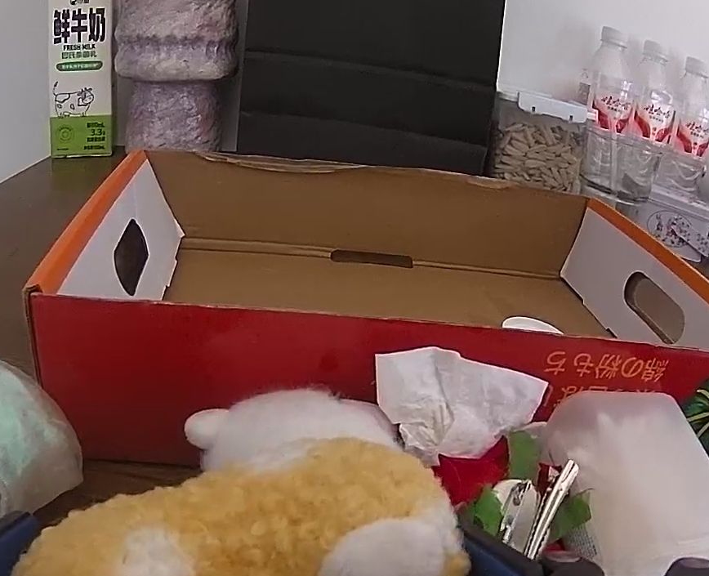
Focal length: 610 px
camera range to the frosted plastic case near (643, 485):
17.9 centimetres.
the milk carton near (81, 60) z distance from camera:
59.2 centimetres.
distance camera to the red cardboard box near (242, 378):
20.0 centimetres.
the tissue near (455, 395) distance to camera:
19.4 centimetres.
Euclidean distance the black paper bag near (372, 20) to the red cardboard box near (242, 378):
47.8 centimetres.
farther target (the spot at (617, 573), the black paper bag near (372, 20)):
The black paper bag near (372, 20).
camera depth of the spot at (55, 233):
42.3 centimetres.
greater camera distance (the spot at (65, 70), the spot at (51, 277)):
The spot at (65, 70).
